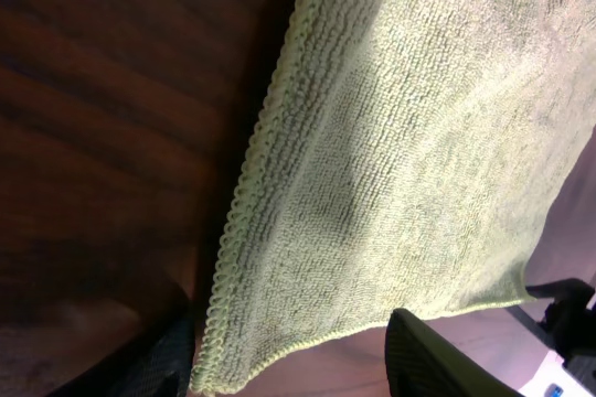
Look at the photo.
> In the wrist camera's image, what's the vertical gap between the cloth at pixel 438,98 and the gripper's pointing direction? (Unit: inches)
2.0 inches up.
> Along the tool's pointing axis, how far past the tip is the cloth at pixel 438,98? (Unit: inches)
About 2.1 inches.
> Is the cloth at pixel 438,98 rightward of where the gripper currently is?
Yes.
